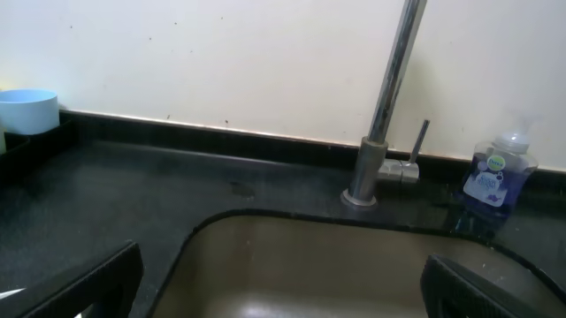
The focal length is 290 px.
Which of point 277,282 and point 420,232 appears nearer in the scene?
point 420,232

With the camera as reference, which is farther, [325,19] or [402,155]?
[402,155]

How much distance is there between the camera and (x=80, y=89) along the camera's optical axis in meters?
0.485

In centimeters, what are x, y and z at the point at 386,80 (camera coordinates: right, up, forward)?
(13.2, 10.2, 36.3)

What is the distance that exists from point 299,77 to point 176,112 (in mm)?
218

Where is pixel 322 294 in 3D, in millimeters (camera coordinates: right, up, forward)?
(63, -206, 447)

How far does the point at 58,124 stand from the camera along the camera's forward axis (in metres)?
0.467

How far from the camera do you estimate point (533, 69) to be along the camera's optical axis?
1.481 ft

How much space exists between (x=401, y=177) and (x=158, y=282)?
12.95 inches

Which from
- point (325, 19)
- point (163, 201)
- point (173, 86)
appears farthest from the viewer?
point (173, 86)

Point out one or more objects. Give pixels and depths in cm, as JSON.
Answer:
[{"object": "blue soap bottle", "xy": [495, 172], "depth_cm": 42.8}, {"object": "chrome faucet", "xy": [389, 105], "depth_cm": 37.2}]

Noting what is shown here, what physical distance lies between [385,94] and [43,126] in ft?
1.638

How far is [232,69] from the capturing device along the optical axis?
465 millimetres

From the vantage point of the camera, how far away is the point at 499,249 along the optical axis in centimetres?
38.2

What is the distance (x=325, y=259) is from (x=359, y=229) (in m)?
0.069

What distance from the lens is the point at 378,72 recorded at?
1.511ft

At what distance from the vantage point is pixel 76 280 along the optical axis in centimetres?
7.1

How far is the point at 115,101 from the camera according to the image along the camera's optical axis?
19.38 inches
